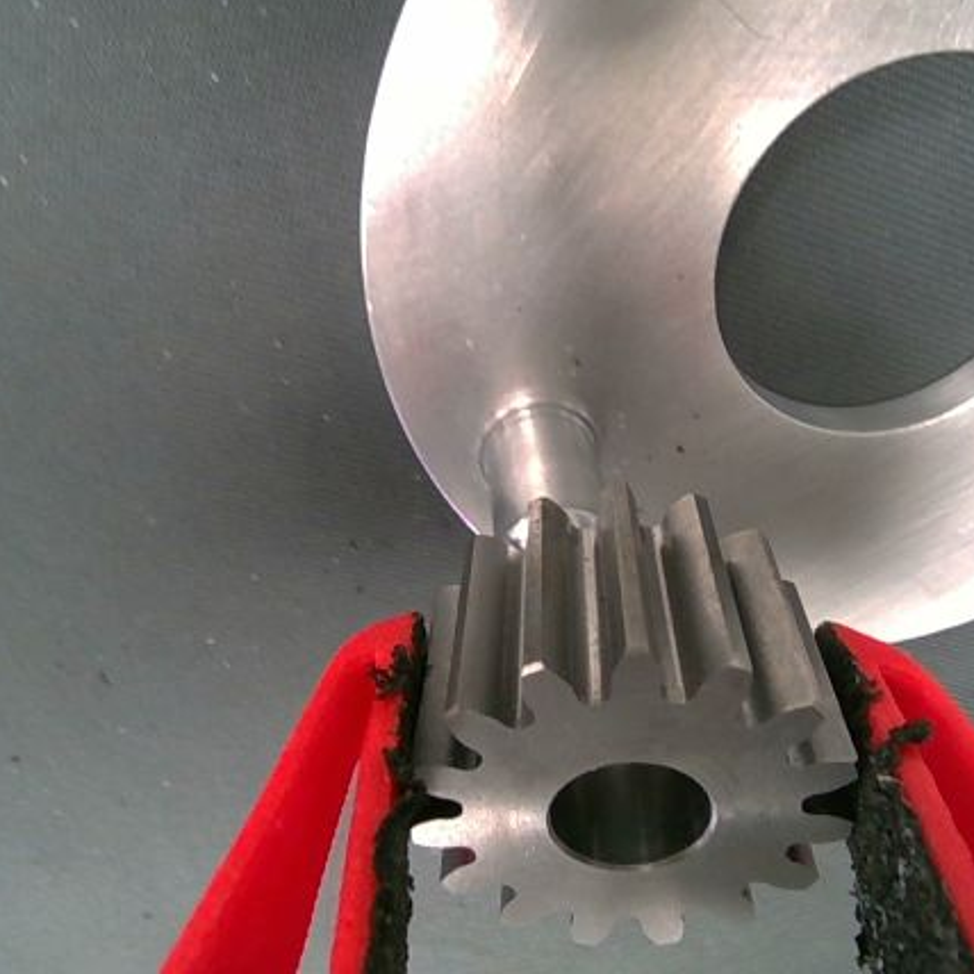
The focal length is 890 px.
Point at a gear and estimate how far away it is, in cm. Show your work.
Pixel: (636, 729)
Edge pixels: (422, 711), (843, 721)
Size in the image = sqrt((843 - 422)**2 + (721 - 711)**2) = 421 px
Real size ~ 3.8 cm
Distance = focal length * real size / size in the image = 890 * 3.8 / 421 = 8.0 cm
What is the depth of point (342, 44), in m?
0.099
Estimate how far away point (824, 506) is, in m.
0.130
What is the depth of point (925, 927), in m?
0.068
